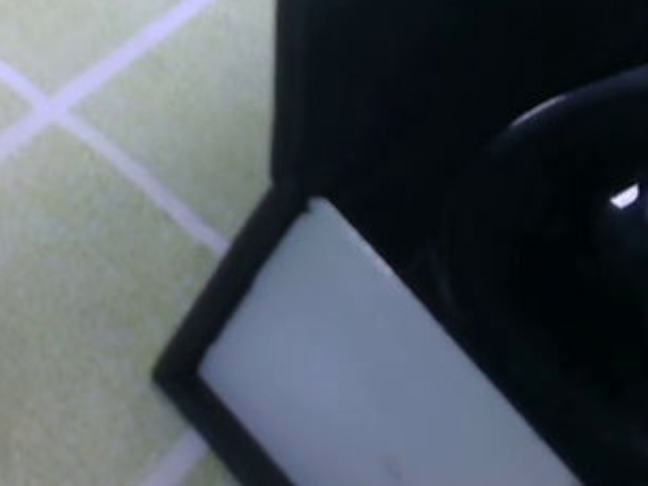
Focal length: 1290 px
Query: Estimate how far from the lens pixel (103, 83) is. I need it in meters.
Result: 0.163 m.
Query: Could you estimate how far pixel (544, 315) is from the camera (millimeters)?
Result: Somewhere near 150 mm.
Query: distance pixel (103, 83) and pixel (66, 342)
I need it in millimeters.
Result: About 39 mm apart.
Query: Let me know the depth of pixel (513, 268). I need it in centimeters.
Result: Its depth is about 15.2 cm.
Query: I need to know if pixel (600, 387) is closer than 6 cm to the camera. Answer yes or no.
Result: No.
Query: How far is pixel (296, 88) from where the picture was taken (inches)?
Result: 4.6 in, roughly.
